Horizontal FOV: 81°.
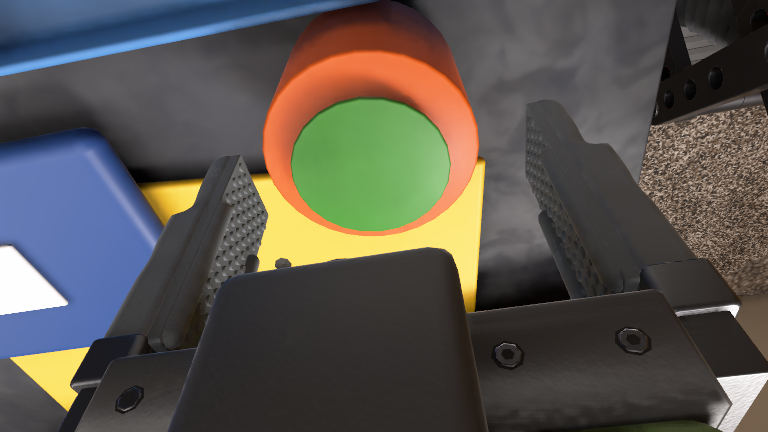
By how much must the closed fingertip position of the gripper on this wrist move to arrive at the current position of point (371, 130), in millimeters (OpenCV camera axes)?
(-6, -15, 20)

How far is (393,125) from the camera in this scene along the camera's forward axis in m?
0.176

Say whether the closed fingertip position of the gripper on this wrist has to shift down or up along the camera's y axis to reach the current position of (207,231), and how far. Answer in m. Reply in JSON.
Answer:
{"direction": "down", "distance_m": 0.022}

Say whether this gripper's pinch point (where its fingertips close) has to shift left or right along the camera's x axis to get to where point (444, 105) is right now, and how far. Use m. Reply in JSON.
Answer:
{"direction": "right", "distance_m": 0.024}

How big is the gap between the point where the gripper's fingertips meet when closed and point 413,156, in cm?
3.0

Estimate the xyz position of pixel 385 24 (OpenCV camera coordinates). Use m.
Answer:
(0.001, -0.083, 0.196)

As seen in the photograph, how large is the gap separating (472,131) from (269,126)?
86mm

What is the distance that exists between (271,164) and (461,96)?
0.287ft

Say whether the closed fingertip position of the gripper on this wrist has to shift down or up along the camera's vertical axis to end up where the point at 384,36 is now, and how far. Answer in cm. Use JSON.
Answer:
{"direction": "up", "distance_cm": 5.5}

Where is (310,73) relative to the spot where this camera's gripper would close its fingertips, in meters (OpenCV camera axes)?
(-0.029, -0.037, 0.018)

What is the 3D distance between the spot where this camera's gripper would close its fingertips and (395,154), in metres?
0.028

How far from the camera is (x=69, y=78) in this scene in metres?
0.258

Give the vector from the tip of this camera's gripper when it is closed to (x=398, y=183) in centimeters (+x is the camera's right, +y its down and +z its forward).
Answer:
(0.6, 0.4, 3.6)

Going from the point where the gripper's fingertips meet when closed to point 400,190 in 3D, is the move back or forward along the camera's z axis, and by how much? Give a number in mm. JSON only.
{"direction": "forward", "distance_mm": 38}

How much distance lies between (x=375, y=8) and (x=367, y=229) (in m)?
0.104

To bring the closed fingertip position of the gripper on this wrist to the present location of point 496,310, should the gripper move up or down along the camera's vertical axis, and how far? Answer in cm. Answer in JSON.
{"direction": "down", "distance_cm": 3.4}

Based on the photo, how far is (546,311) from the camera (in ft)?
0.234

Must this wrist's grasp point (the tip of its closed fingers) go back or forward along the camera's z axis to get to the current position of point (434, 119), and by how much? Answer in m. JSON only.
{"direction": "forward", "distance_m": 0.027}

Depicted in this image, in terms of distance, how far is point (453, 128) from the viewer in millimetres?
189

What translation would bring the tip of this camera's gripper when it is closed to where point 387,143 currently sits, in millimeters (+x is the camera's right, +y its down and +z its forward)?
(1, -11, 23)
